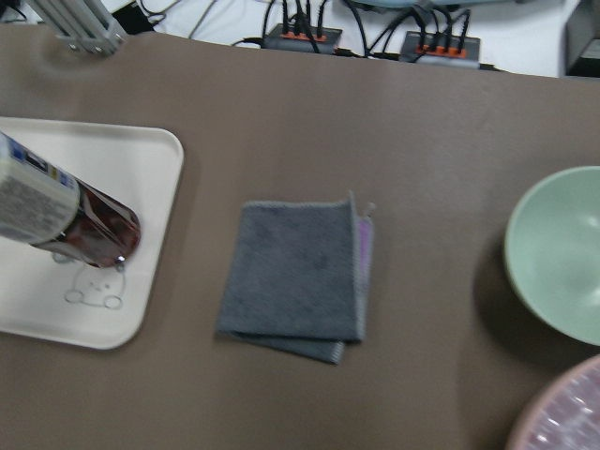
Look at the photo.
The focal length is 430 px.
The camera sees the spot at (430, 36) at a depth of 21.5 inches.
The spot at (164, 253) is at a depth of 16.5 inches.
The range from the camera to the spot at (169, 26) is 24.7 inches.
